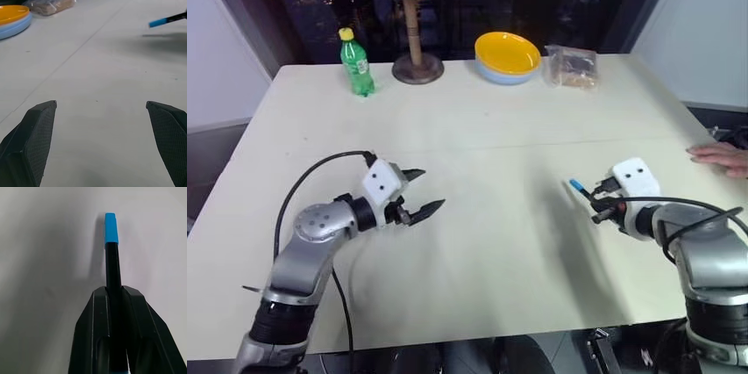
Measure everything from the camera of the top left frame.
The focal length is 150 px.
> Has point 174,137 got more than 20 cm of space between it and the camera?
no
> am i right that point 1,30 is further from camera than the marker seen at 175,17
yes
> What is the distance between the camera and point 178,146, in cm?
7.0 cm
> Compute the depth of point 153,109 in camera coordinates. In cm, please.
9.6 cm
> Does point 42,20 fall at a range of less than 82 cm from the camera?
yes
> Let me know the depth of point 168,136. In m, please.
0.078 m
